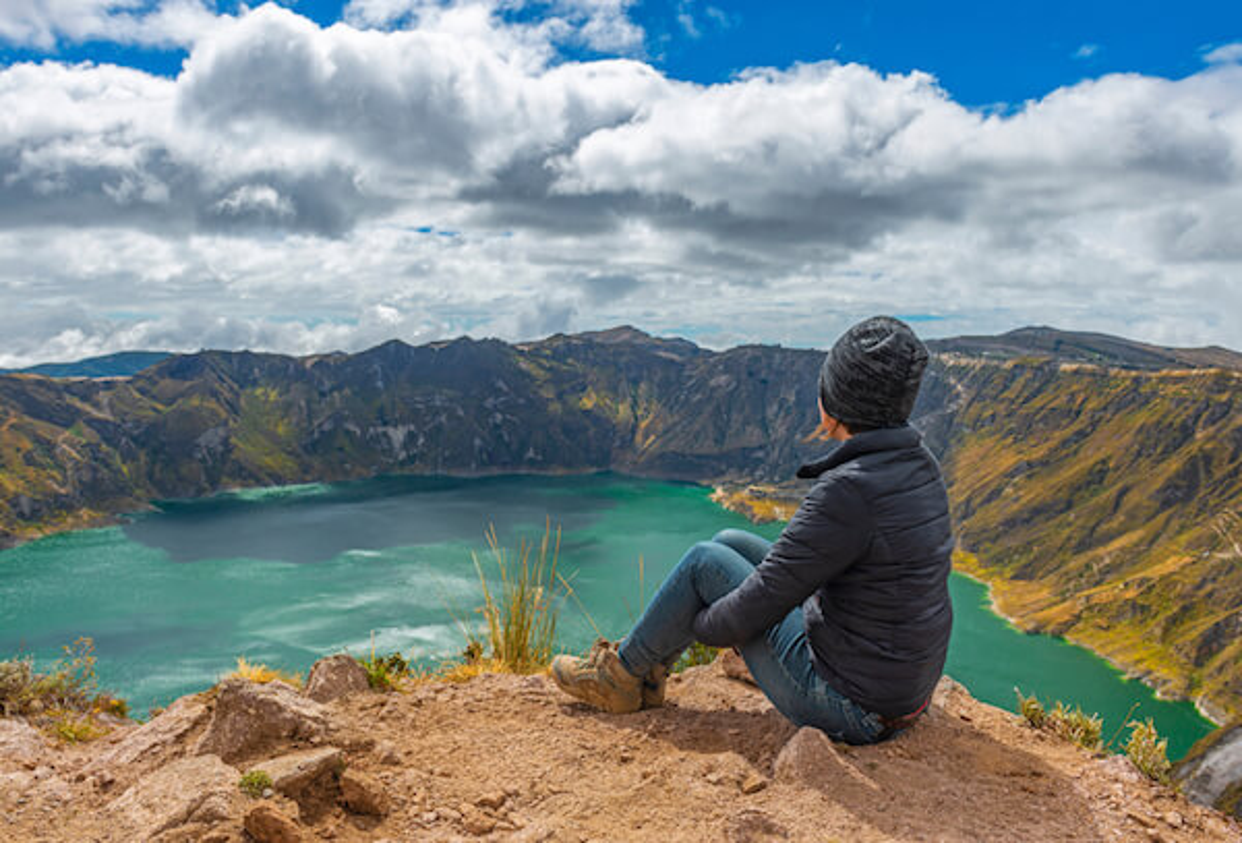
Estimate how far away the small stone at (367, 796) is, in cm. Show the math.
Opposite edges: (340, 795), (388, 796)
Physical size ≈ 24.1 cm
Apparent size = sqrt((388 - 340)^2 + (796 - 795)^2) = 48 px
Focal length ≈ 730 px
Depth = focal length * physical size / apparent size = 730 * 24.1 / 48 = 366.5 cm
